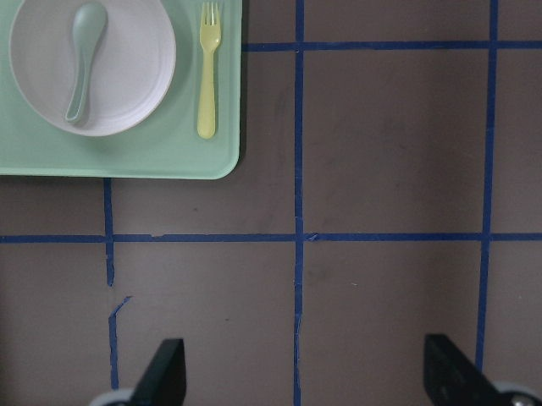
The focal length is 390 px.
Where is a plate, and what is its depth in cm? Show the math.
Pixel: (132, 71)
Edges: (11, 68), (174, 68)
Apparent size = 174 - 11 = 163 px
Real size: about 19.4 cm
Depth = focal length * real size / apparent size = 390 * 19.4 / 163 = 46.4 cm
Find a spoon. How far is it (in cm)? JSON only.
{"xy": [91, 16], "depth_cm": 46.2}
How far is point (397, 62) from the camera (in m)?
0.480
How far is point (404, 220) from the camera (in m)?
0.501
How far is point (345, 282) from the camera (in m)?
0.510
